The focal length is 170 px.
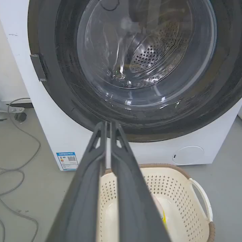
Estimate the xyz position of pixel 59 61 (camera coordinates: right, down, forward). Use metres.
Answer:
(-0.139, -0.133, 0.357)

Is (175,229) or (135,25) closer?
(135,25)

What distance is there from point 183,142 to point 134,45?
36.0 cm

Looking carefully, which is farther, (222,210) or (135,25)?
(222,210)

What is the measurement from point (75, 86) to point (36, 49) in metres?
0.12

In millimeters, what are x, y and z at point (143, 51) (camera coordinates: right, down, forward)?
(58, -182, 425)

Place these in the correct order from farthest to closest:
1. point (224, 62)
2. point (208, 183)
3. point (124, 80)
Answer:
point (208, 183) → point (124, 80) → point (224, 62)

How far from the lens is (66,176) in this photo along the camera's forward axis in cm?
66.8

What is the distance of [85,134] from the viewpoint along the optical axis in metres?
0.53

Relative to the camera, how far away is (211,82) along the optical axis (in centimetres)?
38.8

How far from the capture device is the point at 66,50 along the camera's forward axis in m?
0.35

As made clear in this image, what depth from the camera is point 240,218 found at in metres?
0.54

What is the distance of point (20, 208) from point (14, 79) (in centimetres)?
72.8

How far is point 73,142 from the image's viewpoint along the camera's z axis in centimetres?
55.0

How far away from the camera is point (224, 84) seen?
1.240 feet

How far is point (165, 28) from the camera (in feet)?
1.28

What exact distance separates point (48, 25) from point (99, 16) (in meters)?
0.11
